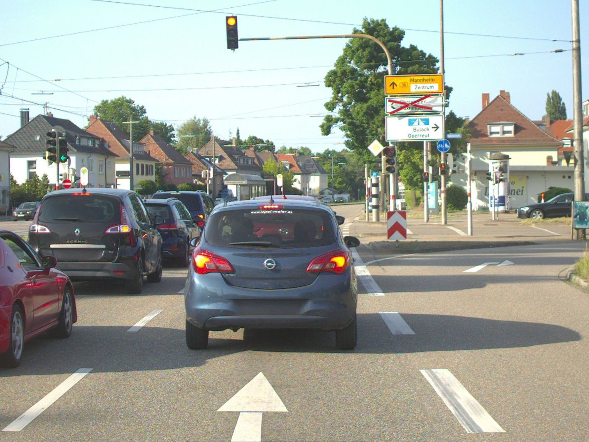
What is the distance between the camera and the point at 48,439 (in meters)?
7.87

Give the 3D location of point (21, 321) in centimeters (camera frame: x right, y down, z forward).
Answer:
(-234, 86, 1078)

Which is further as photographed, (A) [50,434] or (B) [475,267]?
(B) [475,267]

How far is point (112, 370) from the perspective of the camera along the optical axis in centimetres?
1094

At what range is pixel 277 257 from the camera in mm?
11896

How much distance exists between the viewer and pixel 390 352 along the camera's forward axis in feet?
40.2

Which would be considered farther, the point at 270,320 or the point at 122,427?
the point at 270,320

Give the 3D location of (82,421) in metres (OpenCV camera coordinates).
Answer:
(-1.43, 1.34, 8.47)

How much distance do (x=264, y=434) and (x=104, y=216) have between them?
446 inches

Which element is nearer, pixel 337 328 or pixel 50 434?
pixel 50 434

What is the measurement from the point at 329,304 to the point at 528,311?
19.4 feet

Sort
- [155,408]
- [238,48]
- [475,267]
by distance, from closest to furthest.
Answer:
1. [155,408]
2. [475,267]
3. [238,48]

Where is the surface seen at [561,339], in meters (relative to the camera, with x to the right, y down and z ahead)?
(2.89, 1.27, 13.70)

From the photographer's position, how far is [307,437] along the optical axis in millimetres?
7964

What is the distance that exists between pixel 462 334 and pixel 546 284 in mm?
8451

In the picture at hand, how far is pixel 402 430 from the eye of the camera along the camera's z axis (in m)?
8.35

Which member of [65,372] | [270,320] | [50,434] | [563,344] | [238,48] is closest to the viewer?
[50,434]

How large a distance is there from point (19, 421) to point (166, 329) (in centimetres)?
595

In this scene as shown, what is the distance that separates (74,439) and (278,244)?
14.4ft

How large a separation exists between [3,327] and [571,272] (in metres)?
17.3

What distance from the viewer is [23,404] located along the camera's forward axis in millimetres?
9185

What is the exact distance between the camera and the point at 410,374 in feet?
35.7

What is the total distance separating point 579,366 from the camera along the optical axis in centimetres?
1155
